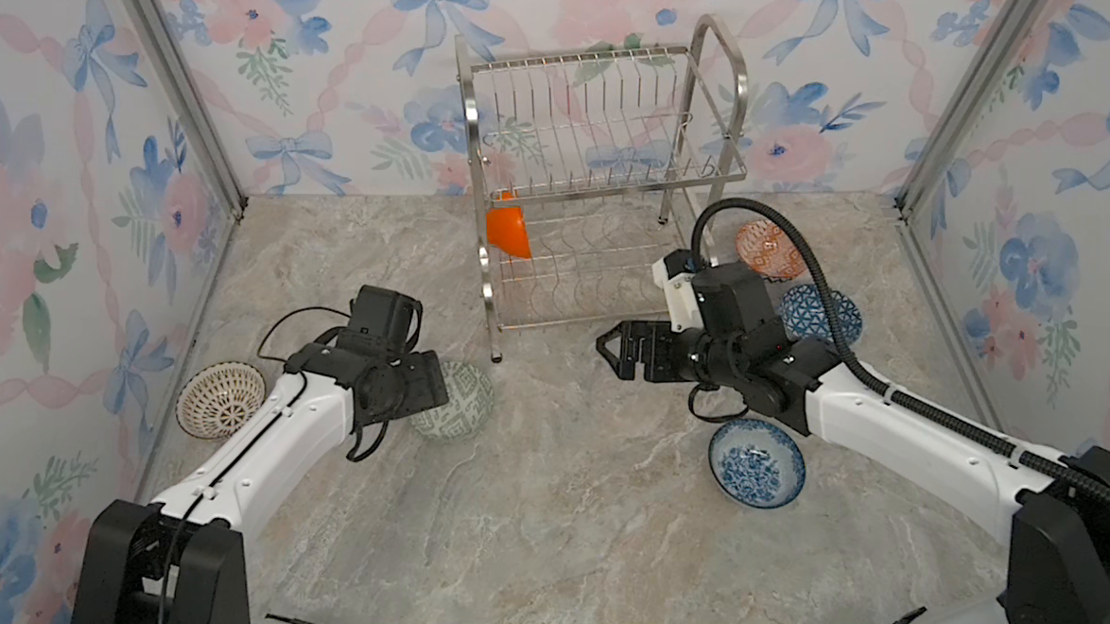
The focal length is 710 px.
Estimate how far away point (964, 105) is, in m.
1.067
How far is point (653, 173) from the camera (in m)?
1.224
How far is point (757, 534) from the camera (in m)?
0.873
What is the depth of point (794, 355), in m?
0.636
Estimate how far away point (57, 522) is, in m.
0.804
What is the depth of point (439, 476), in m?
0.919
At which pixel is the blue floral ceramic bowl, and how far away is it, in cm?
(754, 462), 91.5 cm
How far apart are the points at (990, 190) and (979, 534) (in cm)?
49.8
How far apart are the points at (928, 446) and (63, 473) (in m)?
0.888
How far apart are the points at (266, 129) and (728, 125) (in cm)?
73.5
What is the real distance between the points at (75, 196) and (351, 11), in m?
0.430
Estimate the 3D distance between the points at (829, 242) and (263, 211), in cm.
96.3
